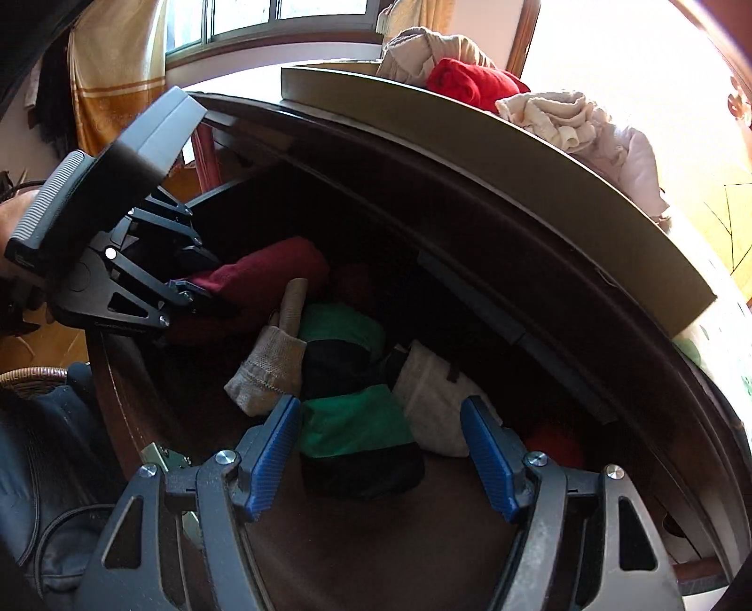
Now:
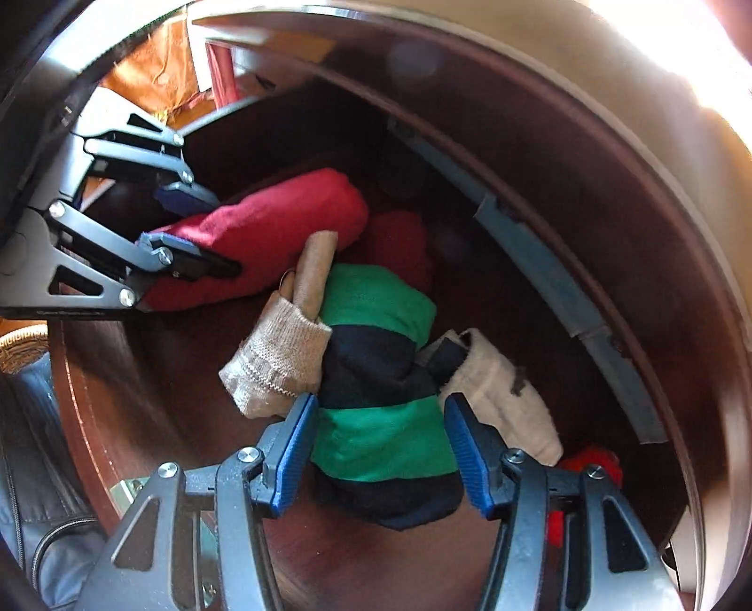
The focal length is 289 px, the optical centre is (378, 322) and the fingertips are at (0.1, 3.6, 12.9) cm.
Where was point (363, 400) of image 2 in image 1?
[333, 391]
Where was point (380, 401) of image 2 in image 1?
[346, 390]
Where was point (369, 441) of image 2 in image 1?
[339, 418]
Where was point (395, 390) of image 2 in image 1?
[357, 382]
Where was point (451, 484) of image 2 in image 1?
[412, 458]
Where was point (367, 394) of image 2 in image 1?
[336, 386]
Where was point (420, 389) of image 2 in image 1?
[375, 380]
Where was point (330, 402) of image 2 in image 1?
[309, 394]
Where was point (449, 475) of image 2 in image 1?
[406, 445]
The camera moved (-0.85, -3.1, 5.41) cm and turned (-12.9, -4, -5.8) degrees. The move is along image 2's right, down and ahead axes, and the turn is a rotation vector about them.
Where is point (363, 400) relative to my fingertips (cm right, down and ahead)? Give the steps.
Same point in image 1: (333, 391)
Lens distortion: small
With the camera's turn undone = (333, 391) rotated by (12.9, 4, 5.8) degrees = (351, 321)
Disparity in y = 321 - 400 = -79 px
Pixels from centre = 321 - 322 = -1 px
Depth = (focal length × move down - pixels from centre × move ahead) / disparity = (289 × (-3.1) - (-1) × 5.41) / (-79) = (-895.9 - (-5.41)) / (-79) = -890.49 / (-79) = 11.3 cm
Right of the camera = (x - centre x) × depth / focal length = (363 - 378) × 11.3 / 289 = -0.6 cm
Down from the camera = (y - centre y) × depth / focal length = (400 - 322) × 11.3 / 289 = 3.0 cm
Offset = (right, down, depth) - fingertips = (-0.6, 3.0, 11.3) - (0.1, 3.6, 12.9) = (-0.7, -0.6, -1.6) cm
Would the fingertips close on that exact spot? yes
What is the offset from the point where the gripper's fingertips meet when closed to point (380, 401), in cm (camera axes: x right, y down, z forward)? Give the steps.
Same point in image 1: (346, 390)
Lens distortion: small
With the camera's turn undone = (346, 390) rotated by (12.9, 4, 5.8) degrees = (364, 321)
Disparity in y = 321 - 401 = -80 px
Pixels from centre = 321 - 322 = -1 px
Depth = (focal length × move down - pixels from centre × move ahead) / disparity = (289 × (-3.1) - (-1) × 5.41) / (-80) = (-895.9 - (-5.41)) / (-80) = -890.49 / (-80) = 11.1 cm
Right of the camera = (x - centre x) × depth / focal length = (380 - 378) × 11.1 / 289 = 0.1 cm
Down from the camera = (y - centre y) × depth / focal length = (401 - 322) × 11.1 / 289 = 3.0 cm
Offset = (right, down, depth) - fingertips = (0.1, 3.0, 11.1) - (0.1, 3.6, 12.9) = (0.0, -0.6, -1.8) cm
Would the fingertips close on that exact spot? maybe
